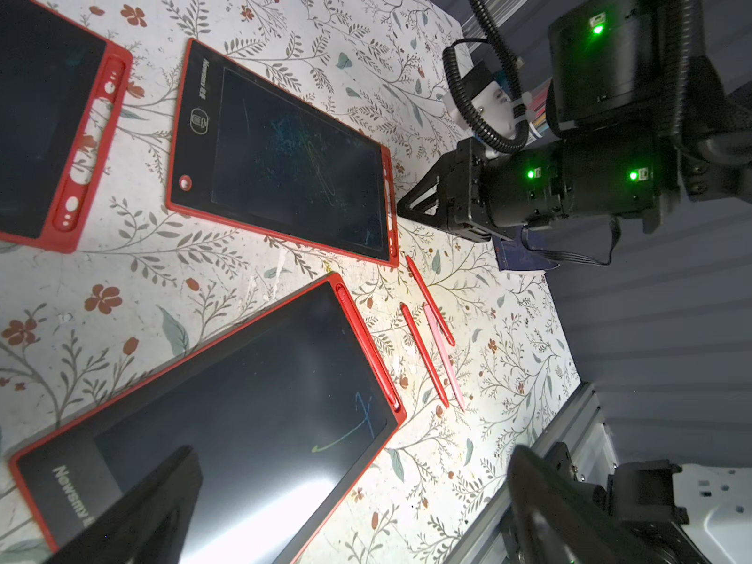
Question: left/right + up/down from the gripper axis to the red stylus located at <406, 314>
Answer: 5.7 centimeters to the right, 9.0 centimeters down

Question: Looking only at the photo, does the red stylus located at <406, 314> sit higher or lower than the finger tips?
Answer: Higher

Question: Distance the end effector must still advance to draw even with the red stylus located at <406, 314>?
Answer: 21.8 centimeters

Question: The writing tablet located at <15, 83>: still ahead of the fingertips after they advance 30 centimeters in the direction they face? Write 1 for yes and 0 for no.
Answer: 0

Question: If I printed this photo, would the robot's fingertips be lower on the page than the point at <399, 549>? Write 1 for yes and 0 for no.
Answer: 0

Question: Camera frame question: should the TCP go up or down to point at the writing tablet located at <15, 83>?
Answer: Up

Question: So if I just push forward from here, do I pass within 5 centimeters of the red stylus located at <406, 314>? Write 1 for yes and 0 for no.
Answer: 0

